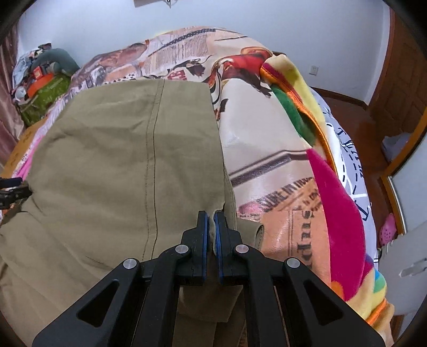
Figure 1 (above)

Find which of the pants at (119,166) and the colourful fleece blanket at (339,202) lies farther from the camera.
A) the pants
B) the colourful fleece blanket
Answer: A) the pants
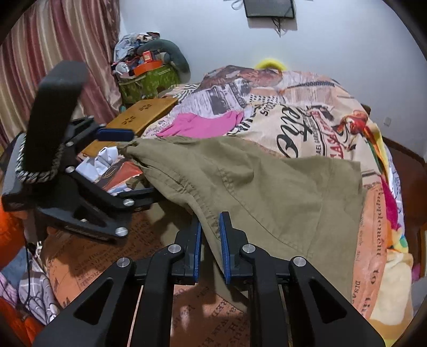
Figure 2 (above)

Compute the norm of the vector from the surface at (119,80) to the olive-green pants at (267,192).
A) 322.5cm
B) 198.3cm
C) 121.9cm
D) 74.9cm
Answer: B) 198.3cm
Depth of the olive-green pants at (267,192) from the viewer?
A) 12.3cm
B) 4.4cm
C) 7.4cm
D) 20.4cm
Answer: D) 20.4cm
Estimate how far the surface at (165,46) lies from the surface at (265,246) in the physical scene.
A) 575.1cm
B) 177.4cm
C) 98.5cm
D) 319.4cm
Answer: B) 177.4cm
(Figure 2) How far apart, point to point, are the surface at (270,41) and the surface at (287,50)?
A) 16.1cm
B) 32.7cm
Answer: A) 16.1cm
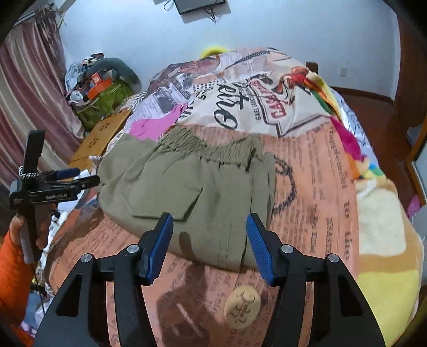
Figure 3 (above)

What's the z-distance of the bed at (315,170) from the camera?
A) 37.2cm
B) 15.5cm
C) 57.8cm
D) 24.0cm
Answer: D) 24.0cm
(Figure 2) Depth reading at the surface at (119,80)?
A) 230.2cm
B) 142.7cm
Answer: B) 142.7cm
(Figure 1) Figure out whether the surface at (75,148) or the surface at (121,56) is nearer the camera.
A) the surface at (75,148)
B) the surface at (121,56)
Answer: A) the surface at (75,148)
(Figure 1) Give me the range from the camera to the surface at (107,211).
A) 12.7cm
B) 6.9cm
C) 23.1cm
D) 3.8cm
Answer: A) 12.7cm
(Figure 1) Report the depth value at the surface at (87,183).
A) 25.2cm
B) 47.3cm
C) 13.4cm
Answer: C) 13.4cm
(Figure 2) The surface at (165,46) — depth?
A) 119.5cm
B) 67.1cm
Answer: A) 119.5cm
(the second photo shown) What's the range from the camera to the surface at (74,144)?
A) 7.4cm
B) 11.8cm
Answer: B) 11.8cm
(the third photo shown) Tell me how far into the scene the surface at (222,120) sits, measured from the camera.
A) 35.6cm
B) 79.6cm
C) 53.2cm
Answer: A) 35.6cm
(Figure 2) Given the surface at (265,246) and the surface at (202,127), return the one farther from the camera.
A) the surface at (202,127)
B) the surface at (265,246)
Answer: A) the surface at (202,127)
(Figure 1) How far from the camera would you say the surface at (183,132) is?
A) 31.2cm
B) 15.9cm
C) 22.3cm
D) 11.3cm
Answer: B) 15.9cm
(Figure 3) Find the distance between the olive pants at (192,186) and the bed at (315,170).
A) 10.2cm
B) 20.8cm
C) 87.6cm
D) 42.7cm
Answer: B) 20.8cm
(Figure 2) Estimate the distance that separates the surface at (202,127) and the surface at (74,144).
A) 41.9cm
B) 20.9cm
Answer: A) 41.9cm
